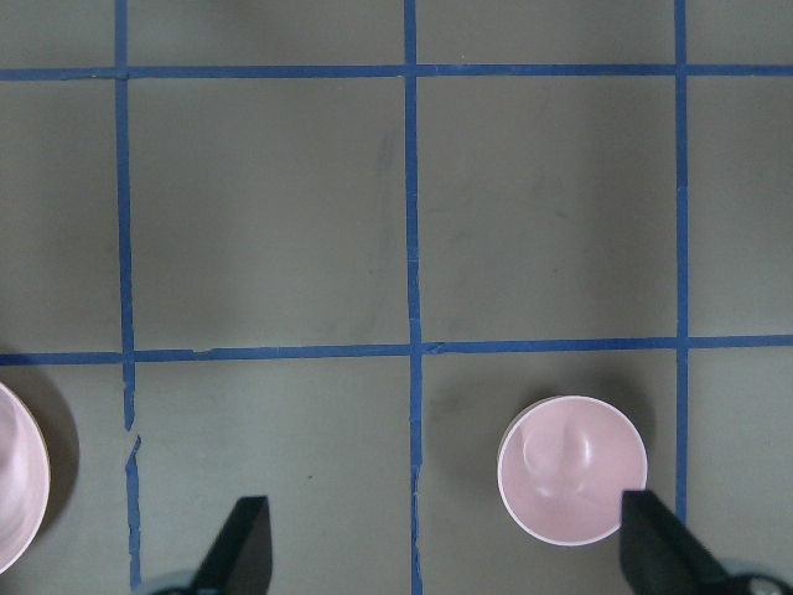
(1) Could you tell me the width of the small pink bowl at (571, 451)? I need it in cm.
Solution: about 11.6 centimeters
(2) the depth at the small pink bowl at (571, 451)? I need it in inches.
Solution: about 19.7 inches
